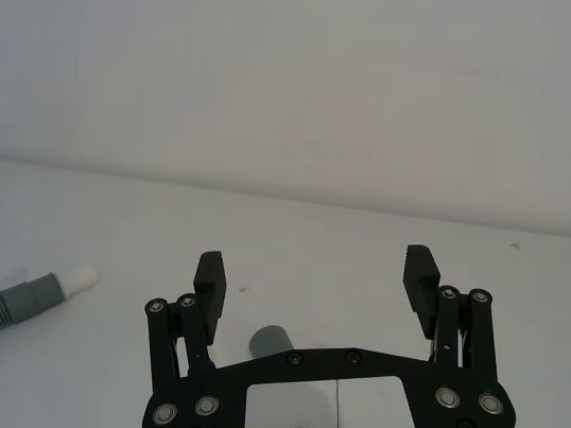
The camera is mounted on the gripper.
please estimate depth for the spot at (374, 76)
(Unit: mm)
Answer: 385
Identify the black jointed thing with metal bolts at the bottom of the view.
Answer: It is a two-fingered gripper.
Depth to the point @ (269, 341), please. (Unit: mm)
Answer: 287
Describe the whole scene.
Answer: A black two-fingered gripper reaches over a plain white surface with a pale wall behind it. A grey-green tube-like object with a white end lies at the left edge, and a small grey-green cylindrical piece sits near the gripper. The rest of the surface is mostly bare apart from a few small marks.
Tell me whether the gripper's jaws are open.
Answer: Yes, they're open.
